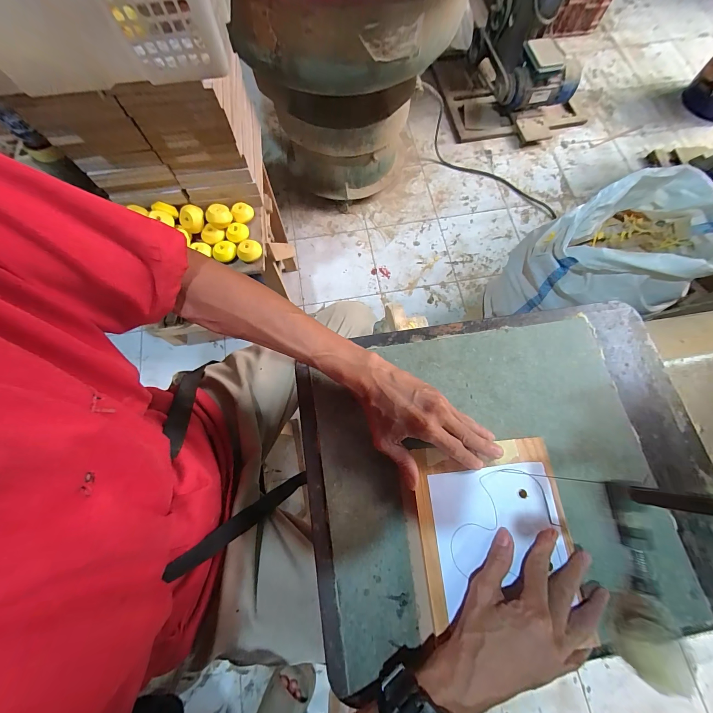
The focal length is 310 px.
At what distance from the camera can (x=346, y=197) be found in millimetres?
1251

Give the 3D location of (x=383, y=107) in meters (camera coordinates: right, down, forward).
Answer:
(0.080, -0.730, 0.902)

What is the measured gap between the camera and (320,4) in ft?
2.001

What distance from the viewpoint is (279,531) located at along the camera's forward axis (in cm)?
41.9

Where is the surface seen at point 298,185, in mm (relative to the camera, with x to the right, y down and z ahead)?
(-240, -705, 1265)

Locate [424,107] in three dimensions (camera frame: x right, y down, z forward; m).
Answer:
(0.326, -1.189, 1.466)

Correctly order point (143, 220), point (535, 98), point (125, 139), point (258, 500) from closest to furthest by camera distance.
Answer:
point (143, 220), point (258, 500), point (125, 139), point (535, 98)

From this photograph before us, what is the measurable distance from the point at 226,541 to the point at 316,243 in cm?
111.4

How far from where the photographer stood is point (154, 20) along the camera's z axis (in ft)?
1.173

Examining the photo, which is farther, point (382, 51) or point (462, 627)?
point (382, 51)

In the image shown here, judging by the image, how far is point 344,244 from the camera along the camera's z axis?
1.256 meters

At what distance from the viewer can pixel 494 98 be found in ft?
4.671

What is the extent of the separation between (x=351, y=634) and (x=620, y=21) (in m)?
2.801

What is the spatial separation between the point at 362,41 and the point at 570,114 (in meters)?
1.296

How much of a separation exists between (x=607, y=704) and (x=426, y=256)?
4.778ft

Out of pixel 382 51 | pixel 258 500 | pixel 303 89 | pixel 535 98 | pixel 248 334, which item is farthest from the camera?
pixel 535 98

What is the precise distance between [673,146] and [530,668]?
2.086 meters

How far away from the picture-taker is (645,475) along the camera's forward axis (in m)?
0.342

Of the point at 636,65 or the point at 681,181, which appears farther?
the point at 636,65

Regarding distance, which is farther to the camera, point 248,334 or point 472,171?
point 472,171

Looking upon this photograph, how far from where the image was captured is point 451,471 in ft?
1.082

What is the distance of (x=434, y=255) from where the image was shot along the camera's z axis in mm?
1233

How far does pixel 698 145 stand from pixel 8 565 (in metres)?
2.322
